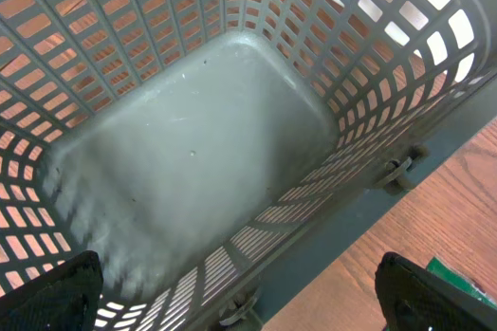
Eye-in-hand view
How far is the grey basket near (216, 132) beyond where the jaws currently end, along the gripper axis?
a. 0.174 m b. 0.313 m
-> b. 0.313 m
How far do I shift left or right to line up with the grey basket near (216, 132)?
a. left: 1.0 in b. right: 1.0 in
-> a. left: 1.0 in
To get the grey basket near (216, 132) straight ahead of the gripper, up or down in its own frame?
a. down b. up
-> a. down
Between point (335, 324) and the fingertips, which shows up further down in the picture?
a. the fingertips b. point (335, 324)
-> b. point (335, 324)
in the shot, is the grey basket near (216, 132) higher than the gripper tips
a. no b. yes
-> b. yes
